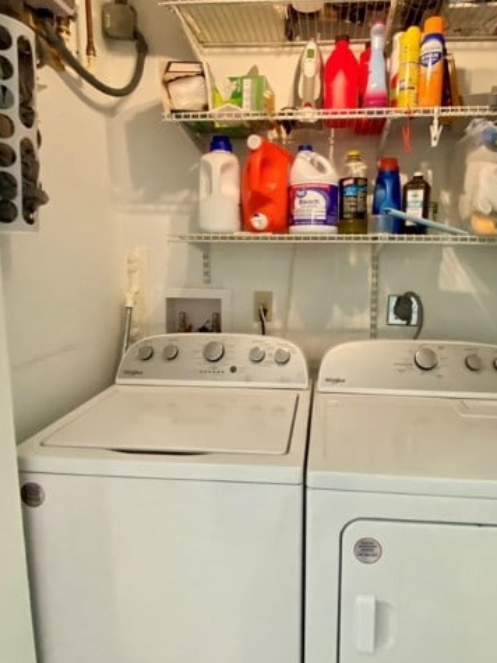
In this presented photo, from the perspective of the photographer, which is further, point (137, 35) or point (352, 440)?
point (137, 35)

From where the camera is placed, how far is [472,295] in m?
1.78

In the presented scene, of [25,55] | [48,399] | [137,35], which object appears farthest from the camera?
[137,35]

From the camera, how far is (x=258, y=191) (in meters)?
1.67

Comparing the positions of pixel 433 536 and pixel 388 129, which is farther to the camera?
pixel 388 129

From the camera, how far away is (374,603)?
1038 millimetres

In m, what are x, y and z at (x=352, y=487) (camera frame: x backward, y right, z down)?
(-1.00, 0.24, 0.36)

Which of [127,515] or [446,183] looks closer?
[127,515]

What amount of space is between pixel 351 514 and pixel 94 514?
63 cm

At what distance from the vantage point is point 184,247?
201 cm

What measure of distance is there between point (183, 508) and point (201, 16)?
1.65 m

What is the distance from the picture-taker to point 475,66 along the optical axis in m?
1.63

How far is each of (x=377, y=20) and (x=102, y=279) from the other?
4.87ft

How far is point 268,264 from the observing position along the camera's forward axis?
6.37 ft

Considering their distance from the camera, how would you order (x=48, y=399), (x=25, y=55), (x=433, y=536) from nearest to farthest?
(x=433, y=536) < (x=25, y=55) < (x=48, y=399)

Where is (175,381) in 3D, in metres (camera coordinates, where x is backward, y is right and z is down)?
(-1.76, -0.27, 0.19)

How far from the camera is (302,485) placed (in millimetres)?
1034

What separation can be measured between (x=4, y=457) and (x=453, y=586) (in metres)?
1.08

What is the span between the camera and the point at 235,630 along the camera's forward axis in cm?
114

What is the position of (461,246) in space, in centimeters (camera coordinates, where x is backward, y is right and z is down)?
(-175, 92, -37)

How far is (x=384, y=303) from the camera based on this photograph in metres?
1.86

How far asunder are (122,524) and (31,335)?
2.27ft

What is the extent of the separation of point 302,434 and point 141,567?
0.51 metres
